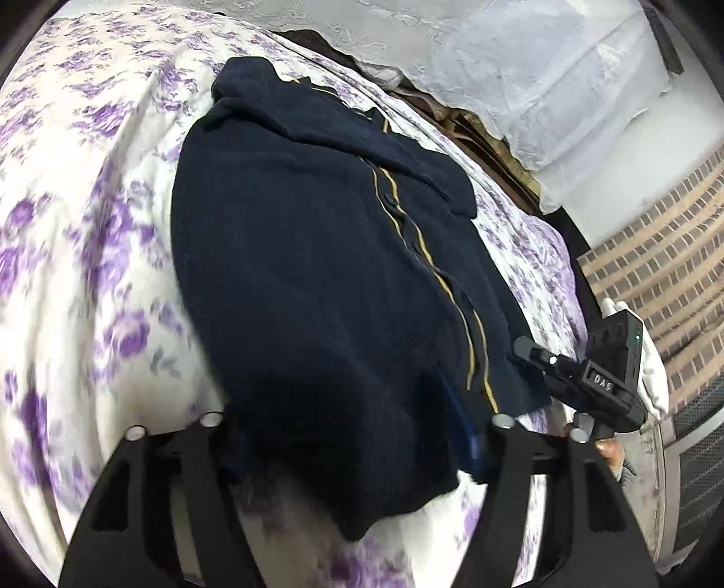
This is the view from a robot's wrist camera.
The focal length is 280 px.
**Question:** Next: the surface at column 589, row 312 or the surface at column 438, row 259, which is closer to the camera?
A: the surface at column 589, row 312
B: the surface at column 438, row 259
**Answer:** B

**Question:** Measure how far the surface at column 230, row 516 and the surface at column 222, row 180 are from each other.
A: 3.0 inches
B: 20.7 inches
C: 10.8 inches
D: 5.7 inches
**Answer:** D

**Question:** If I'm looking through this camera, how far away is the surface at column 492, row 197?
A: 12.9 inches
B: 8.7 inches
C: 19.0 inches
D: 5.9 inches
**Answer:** C

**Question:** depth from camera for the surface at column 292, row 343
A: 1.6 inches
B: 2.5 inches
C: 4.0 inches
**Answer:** C

